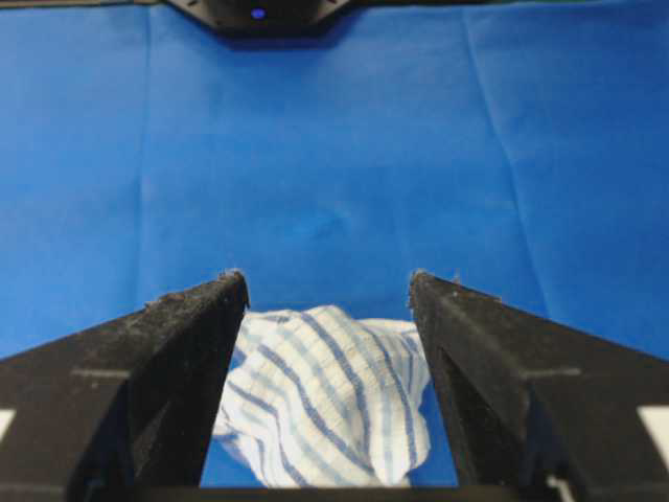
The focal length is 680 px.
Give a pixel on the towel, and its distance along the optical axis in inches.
323,397, 13.3 inches

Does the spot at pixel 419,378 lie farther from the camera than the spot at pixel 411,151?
No.

